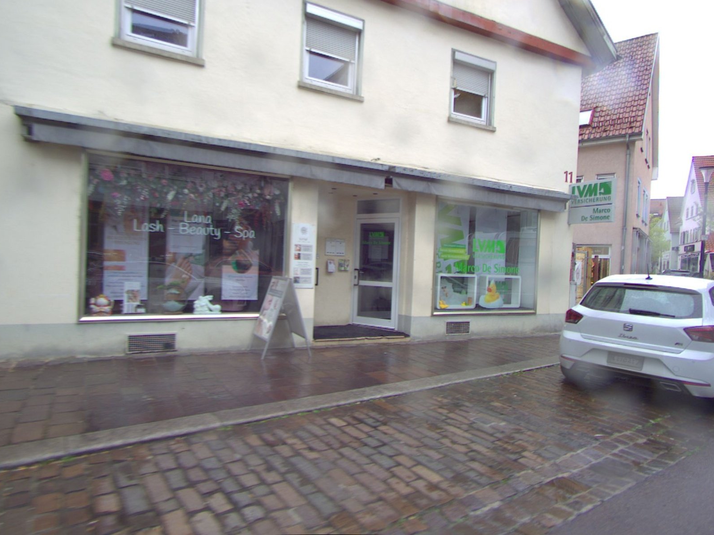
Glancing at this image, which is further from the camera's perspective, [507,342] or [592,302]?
[507,342]

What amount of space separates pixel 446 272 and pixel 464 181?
1.69 m

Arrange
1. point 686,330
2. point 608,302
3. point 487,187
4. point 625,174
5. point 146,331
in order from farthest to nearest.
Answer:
point 625,174, point 487,187, point 146,331, point 608,302, point 686,330

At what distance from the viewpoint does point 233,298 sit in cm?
729

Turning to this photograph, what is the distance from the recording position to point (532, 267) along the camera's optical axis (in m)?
9.69

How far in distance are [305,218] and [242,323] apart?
1.89 m

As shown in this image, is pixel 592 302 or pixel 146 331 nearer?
pixel 592 302

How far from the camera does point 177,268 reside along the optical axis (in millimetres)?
6717

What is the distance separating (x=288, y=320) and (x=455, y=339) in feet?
11.4

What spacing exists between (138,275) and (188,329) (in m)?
1.19

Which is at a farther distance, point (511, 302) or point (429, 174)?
point (511, 302)

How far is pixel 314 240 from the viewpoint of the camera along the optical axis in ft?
28.0

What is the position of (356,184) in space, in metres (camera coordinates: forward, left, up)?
(7.73, 0.02, 1.40)

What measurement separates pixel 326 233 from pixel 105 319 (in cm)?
425

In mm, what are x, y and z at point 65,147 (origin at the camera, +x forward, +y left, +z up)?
(5419, 3719, 1473)

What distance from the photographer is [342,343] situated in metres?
7.45

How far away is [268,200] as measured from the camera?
710 cm

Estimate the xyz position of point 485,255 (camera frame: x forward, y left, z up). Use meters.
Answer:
(9.59, -2.73, 0.24)

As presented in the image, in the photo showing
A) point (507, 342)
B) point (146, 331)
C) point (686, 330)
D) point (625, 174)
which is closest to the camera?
point (686, 330)

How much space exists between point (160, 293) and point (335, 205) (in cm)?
365

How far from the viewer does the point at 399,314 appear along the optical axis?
829 centimetres

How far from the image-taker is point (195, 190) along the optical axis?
6367 millimetres

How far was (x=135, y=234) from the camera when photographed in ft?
20.8
